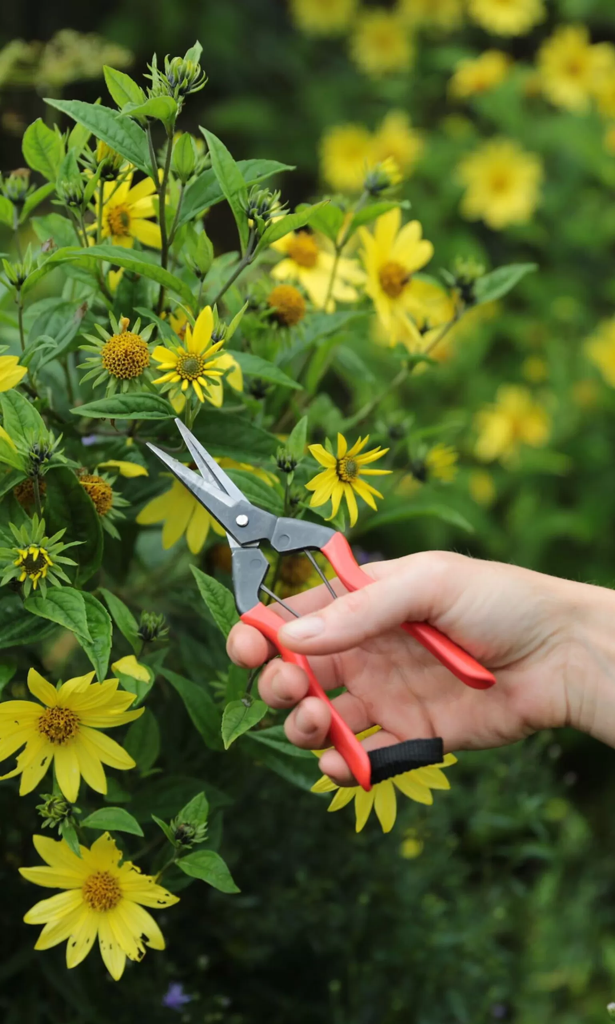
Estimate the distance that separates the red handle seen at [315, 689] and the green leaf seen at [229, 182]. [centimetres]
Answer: around 21.8 cm
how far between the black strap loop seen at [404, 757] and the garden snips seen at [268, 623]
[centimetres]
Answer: around 8.1 cm
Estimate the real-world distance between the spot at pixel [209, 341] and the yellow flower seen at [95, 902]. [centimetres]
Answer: around 24.4 cm
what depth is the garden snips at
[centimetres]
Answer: around 62.9 cm
